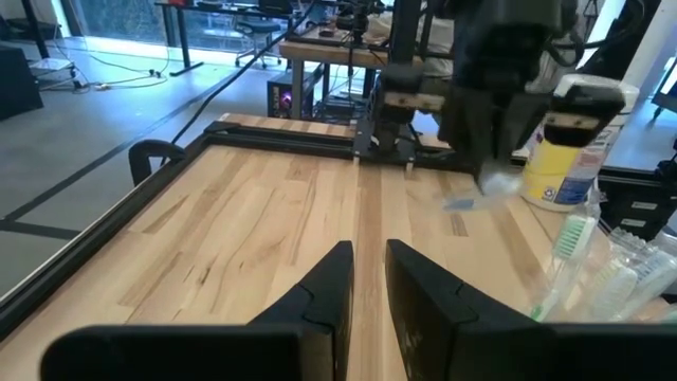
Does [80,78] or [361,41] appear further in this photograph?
[80,78]

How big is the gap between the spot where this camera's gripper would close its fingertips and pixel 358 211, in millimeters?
443

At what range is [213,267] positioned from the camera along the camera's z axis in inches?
16.63

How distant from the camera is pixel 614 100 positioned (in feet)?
0.835

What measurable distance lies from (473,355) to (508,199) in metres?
0.635

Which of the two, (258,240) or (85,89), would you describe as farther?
(85,89)

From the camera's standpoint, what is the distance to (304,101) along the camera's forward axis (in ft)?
7.342

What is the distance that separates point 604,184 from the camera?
0.675m

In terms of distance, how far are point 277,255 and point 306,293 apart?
392 mm

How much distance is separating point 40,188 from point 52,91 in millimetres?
2084

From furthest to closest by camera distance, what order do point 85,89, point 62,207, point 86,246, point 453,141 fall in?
point 85,89
point 62,207
point 86,246
point 453,141

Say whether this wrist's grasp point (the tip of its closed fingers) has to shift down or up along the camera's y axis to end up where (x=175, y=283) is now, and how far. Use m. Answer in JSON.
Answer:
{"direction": "down", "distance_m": 0.084}

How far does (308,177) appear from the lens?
0.636 metres

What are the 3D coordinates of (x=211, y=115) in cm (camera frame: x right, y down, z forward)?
(-118.4, -71.2, 311.8)

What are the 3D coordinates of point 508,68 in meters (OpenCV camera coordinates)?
(0.130, -0.097, 0.263)

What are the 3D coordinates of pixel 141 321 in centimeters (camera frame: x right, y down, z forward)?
(-20.5, 13.1, 34.8)

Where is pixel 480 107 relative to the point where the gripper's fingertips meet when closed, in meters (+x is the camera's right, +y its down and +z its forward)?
(0.095, -0.084, 0.147)

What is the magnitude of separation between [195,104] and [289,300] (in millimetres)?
3838

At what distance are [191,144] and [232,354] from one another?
2.337 ft

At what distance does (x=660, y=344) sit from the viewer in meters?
0.035

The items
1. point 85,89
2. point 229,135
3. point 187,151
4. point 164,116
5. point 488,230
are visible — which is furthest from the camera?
point 85,89

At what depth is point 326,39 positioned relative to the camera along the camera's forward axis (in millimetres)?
1960

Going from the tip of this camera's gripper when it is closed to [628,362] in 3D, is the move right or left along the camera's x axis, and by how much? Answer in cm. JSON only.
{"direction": "right", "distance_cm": 2.1}

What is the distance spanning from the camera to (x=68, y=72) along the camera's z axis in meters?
3.593

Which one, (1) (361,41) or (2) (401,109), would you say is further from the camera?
(1) (361,41)

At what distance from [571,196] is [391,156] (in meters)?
0.321

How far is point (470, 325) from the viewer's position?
0.188ft
